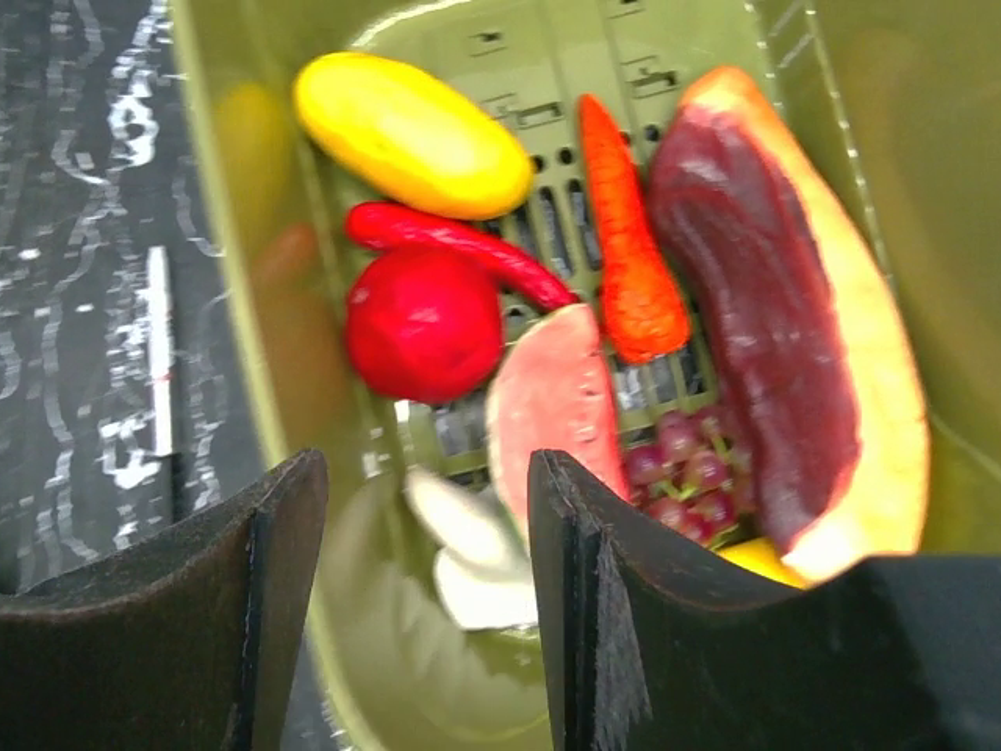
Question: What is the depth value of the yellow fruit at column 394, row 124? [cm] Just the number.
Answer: 30.9

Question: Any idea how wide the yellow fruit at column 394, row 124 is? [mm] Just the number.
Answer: 58

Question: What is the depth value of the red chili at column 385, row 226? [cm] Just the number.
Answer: 33.5

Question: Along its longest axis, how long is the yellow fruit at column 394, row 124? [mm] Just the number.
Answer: 117

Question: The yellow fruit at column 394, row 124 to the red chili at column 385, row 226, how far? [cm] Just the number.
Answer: 4.9

